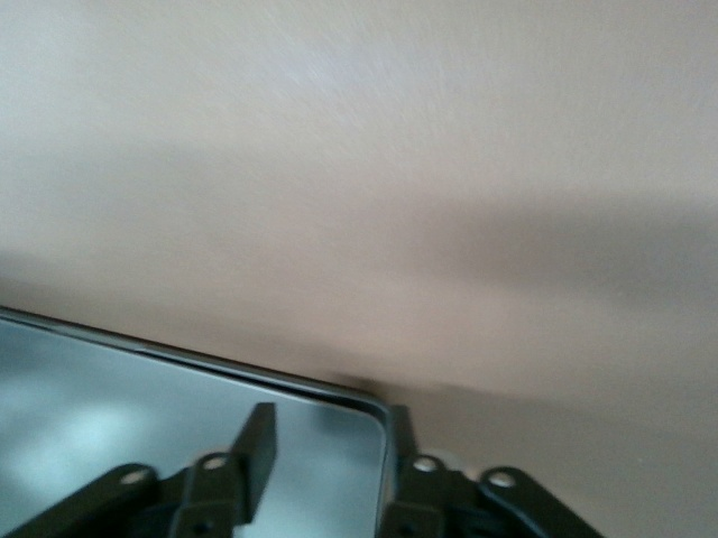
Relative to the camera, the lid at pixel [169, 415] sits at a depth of 21.3 cm.
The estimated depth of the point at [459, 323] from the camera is 17.3 cm.
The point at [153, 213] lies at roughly 19.6 cm from the camera.
